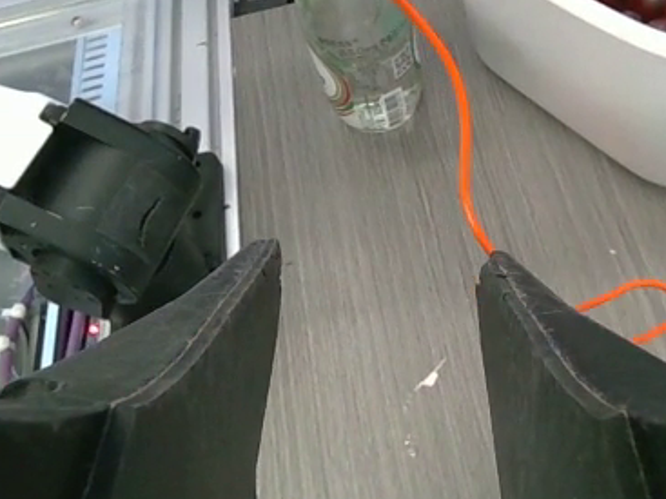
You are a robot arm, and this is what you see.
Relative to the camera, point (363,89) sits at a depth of 42.4cm.
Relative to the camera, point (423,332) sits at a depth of 40.0cm.
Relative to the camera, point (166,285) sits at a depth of 38.2cm.
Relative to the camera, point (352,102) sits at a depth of 43.7cm.
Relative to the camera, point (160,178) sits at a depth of 33.5cm.
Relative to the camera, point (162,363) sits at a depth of 8.7cm.
